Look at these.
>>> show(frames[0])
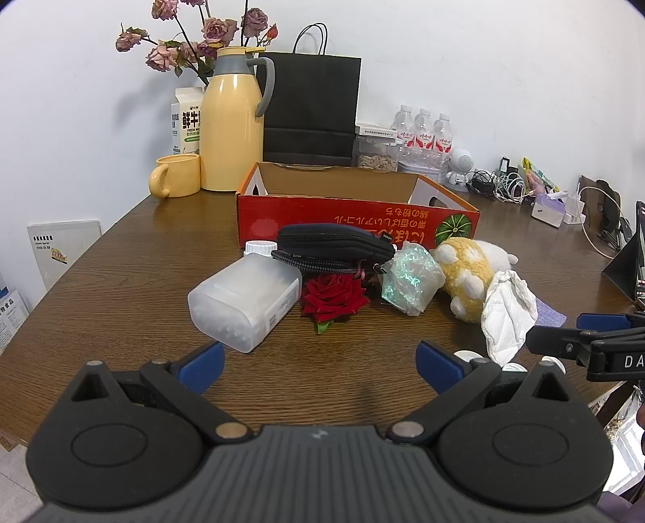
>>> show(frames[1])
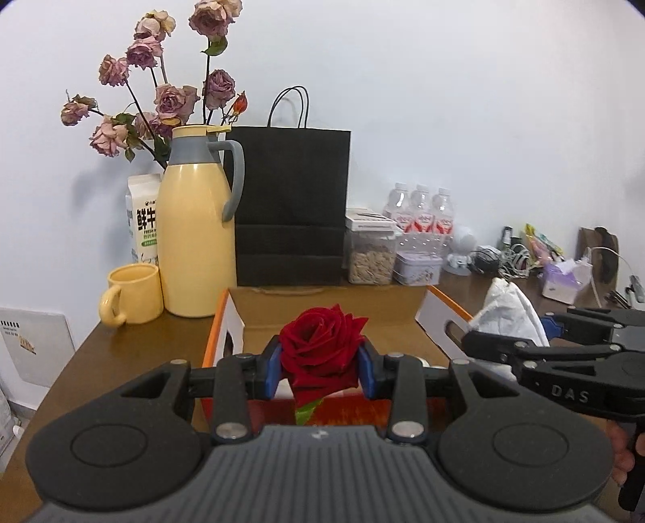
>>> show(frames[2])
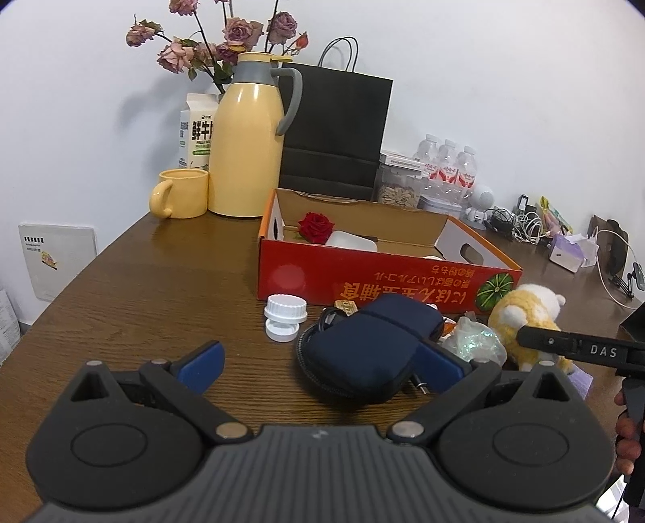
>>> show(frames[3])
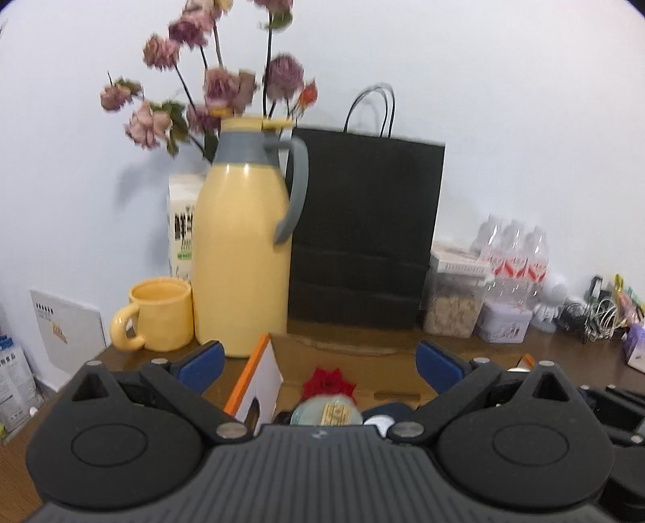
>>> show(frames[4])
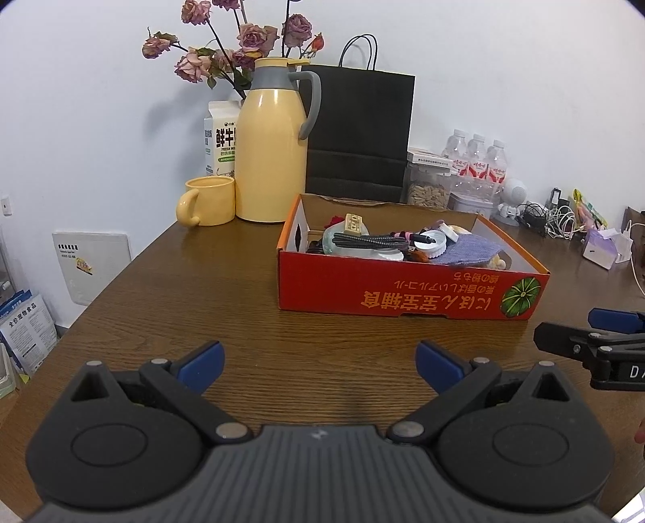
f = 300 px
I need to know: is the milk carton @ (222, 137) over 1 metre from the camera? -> No.
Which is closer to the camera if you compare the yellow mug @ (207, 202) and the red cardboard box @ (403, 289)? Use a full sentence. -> Of the yellow mug @ (207, 202) and the red cardboard box @ (403, 289), the camera is closer to the red cardboard box.
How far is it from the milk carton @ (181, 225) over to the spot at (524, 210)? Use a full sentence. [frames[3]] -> From the milk carton @ (181, 225) to the spot at (524, 210) it is 0.684 metres.
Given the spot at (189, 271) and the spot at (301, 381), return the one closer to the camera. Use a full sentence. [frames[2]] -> When the spot at (189, 271) and the spot at (301, 381) are compared by distance to the camera, the closer is the spot at (301, 381).
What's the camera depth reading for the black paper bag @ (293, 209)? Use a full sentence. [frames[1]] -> The camera sees the black paper bag @ (293, 209) at a depth of 0.600 metres.
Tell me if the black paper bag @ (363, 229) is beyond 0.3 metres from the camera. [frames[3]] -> Yes.
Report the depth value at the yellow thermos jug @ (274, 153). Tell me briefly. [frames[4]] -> The yellow thermos jug @ (274, 153) sits 0.498 metres from the camera.
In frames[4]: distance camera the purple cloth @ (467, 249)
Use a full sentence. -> The z-distance from the camera to the purple cloth @ (467, 249) is 0.331 metres.
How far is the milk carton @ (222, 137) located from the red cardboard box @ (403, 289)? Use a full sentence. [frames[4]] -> The distance from the milk carton @ (222, 137) to the red cardboard box @ (403, 289) is 0.482 metres.
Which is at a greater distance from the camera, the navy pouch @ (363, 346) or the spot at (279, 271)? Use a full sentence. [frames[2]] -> Measured from the camera, the farther of the navy pouch @ (363, 346) and the spot at (279, 271) is the spot at (279, 271).
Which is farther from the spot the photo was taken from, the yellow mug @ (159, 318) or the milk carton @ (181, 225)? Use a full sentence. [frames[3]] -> Of the yellow mug @ (159, 318) and the milk carton @ (181, 225), the one with the larger depth is the milk carton.
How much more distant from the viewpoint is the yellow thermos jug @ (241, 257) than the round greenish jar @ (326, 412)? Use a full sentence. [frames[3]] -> Seen from the camera, the yellow thermos jug @ (241, 257) lies further off than the round greenish jar @ (326, 412) by about 0.140 metres.
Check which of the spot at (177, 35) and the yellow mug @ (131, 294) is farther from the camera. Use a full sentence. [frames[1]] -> Ranking the spot at (177, 35) and the yellow mug @ (131, 294) by depth, the farther comes out as the spot at (177, 35).
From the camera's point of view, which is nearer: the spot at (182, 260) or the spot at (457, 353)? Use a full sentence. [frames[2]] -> From the camera's viewpoint, the closer of the spot at (182, 260) and the spot at (457, 353) is the spot at (457, 353).
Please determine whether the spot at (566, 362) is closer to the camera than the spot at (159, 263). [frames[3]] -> Yes.
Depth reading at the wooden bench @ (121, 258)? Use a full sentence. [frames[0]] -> The wooden bench @ (121, 258) appears at a camera distance of 0.335 metres.
